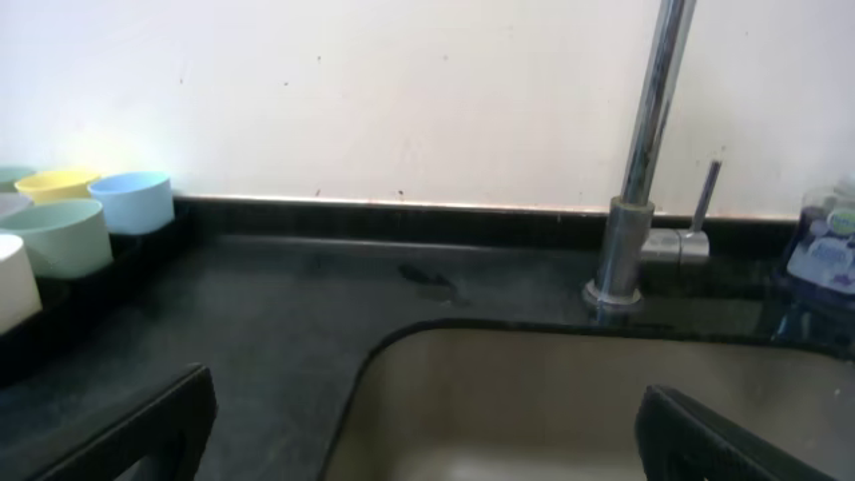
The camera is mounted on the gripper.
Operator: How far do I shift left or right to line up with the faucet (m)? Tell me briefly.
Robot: Just about 0.177 metres to the right.
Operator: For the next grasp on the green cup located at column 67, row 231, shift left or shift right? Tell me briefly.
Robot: Left.
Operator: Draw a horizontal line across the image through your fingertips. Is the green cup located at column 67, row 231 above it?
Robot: Yes.
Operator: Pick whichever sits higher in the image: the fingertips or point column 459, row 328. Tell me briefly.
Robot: Point column 459, row 328 is higher in the image.
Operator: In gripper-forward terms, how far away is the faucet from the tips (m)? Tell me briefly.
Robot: That'd be 0.269 metres.
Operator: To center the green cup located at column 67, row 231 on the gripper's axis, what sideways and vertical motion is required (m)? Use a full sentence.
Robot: The gripper should go 0.315 metres to the left and 0.091 metres down.
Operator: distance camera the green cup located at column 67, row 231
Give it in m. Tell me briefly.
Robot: Around 0.375 metres.
